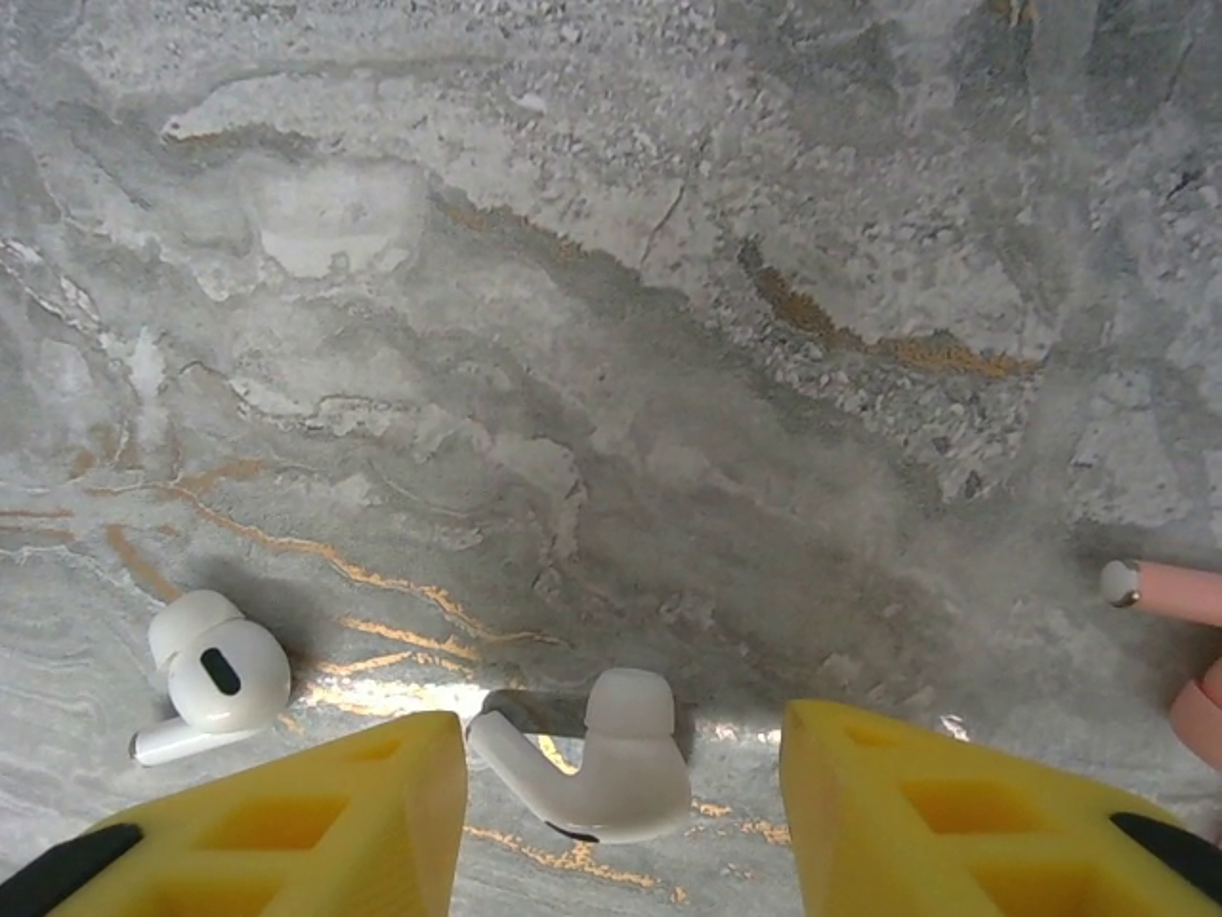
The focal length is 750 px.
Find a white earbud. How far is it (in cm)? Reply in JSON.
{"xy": [632, 780], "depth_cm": 10.3}
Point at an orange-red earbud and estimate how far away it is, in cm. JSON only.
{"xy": [1169, 593], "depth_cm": 9.0}
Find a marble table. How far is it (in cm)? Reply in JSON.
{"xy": [764, 287], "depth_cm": 9.5}
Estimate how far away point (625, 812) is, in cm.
10.2
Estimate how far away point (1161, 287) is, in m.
0.089
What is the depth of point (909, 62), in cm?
8.8
